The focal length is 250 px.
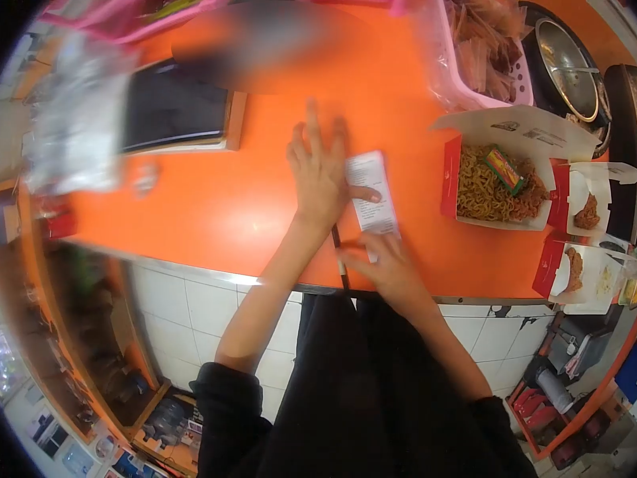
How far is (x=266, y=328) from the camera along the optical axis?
294 mm

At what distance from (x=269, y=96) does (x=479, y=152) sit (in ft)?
1.099

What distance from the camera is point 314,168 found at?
0.956 ft

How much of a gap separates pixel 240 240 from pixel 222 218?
0.155 ft

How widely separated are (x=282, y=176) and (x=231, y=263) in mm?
170

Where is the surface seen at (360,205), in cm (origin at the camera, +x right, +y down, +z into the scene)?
(6.1, -4.9, 35.1)

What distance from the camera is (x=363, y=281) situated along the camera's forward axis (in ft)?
1.231

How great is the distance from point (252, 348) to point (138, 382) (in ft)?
6.968

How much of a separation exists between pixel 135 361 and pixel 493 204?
2.306m

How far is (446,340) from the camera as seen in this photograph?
29.0 centimetres

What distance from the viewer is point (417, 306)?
29.6 cm

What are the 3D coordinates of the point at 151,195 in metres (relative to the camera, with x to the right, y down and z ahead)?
(-0.312, -0.081, 0.372)

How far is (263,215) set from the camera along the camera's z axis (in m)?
0.375

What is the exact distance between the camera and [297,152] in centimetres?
29.1

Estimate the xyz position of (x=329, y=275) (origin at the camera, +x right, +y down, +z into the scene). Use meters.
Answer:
(0.017, 0.057, 0.377)

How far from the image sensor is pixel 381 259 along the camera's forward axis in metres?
0.316

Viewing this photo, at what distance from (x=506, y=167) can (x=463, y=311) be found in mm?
1313

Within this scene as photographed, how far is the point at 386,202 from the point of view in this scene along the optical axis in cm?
34.7
